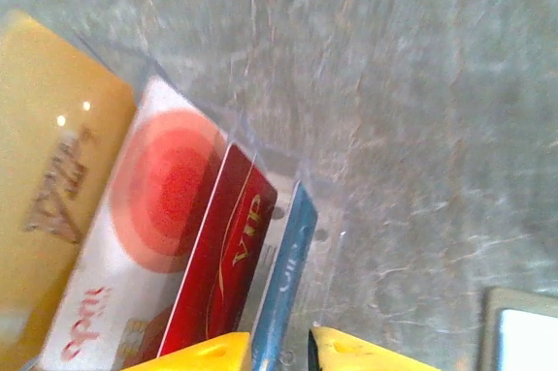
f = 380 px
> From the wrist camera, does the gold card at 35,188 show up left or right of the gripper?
Pretty sure it's left.
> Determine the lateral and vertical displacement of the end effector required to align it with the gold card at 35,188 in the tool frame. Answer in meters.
It's 0.061 m to the left and 0.035 m up in the gripper's frame.
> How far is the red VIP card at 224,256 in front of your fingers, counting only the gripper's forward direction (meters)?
0.045 m more.
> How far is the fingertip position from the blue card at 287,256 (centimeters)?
roughly 6.1 cm
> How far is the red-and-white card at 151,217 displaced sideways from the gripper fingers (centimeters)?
Probably 3.8 cm to the left.
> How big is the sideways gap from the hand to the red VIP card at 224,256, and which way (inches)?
Close to 0.7 in to the left.
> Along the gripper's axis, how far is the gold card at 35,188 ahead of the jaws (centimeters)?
Around 1.7 cm to go.
